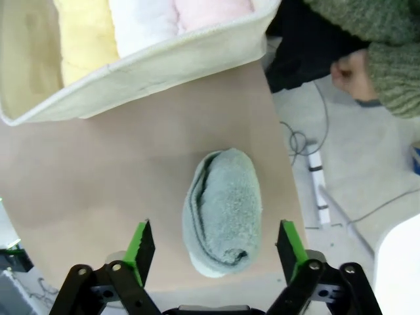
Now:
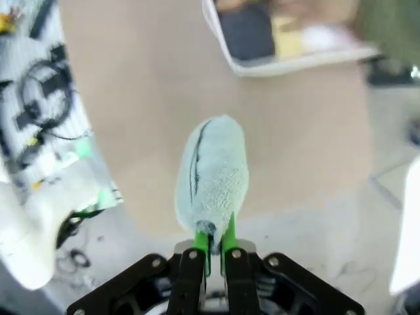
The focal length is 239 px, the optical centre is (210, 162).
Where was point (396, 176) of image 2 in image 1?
[395, 210]
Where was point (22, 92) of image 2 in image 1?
out of view
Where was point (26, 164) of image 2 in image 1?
out of view
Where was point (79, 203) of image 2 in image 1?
[2, 242]
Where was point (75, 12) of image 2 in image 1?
out of view
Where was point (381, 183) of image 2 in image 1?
[377, 219]
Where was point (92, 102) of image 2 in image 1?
out of view
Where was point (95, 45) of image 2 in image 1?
out of view
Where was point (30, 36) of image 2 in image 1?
out of view
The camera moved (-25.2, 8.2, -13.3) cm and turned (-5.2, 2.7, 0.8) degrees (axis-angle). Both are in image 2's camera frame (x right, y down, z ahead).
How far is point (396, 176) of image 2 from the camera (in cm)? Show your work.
Same point in image 1: (395, 210)
Lens distortion: too large to triangulate
Depth ~ 139.3 cm
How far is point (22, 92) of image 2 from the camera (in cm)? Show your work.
Same point in image 1: out of view, so can't triangulate
Depth ~ 59.3 cm
